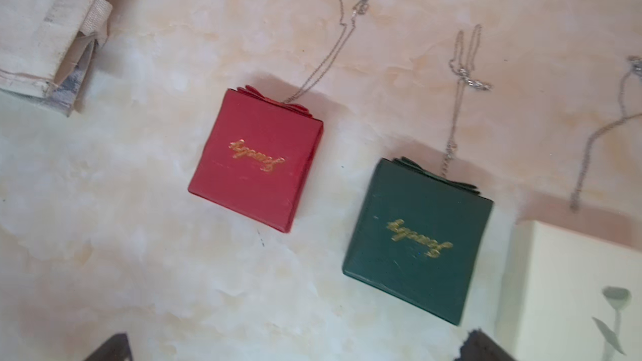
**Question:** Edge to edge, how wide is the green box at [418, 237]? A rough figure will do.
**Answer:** 8 centimeters.

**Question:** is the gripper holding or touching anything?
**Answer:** no, nothing that can be seen

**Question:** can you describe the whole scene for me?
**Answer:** small red and dark green boxes with gold lettering lie on a cream, marble-looking surface, with silver chains stretching out from their tops. part of a white box with a plant or flower design is at the right edge, with another chain above it. some folded cloth or paper is in the top left corner, and dark gripper tips peek in at the bottom.

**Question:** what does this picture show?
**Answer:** a red box, a dark green box and a white box sit on a pale marbled surface, each with a thin silver chain by it.

